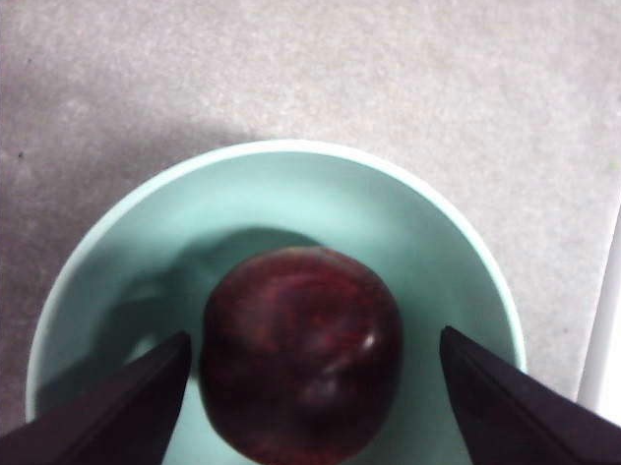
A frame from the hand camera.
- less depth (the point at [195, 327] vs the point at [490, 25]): point at [195, 327]
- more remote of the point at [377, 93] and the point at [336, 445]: point at [377, 93]
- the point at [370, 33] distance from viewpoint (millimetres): 180
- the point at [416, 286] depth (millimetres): 140
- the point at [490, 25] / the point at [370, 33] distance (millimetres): 52
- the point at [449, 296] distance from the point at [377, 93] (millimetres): 90
